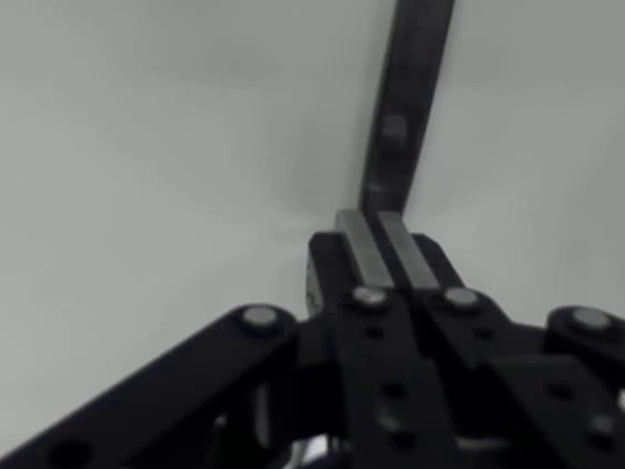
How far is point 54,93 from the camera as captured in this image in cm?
15.7

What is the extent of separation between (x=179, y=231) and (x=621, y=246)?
0.325ft

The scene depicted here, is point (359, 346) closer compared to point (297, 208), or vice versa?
point (359, 346)

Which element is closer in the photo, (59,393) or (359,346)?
(359,346)

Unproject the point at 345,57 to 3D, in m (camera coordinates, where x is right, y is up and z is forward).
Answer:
(0.007, 0.037, 0.160)

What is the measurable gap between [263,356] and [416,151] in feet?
0.240

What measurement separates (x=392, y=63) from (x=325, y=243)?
0.133 feet

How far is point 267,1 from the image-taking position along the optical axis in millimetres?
154

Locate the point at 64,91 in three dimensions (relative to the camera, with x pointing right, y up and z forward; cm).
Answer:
(-5.3, 3.1, 15.7)

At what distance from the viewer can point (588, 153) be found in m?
0.173

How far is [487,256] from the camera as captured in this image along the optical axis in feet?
0.590

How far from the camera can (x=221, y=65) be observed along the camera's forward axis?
158mm

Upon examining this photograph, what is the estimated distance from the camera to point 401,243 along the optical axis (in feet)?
0.502

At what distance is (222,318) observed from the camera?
0.391 feet

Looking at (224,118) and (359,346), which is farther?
(224,118)

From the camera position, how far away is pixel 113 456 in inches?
3.48

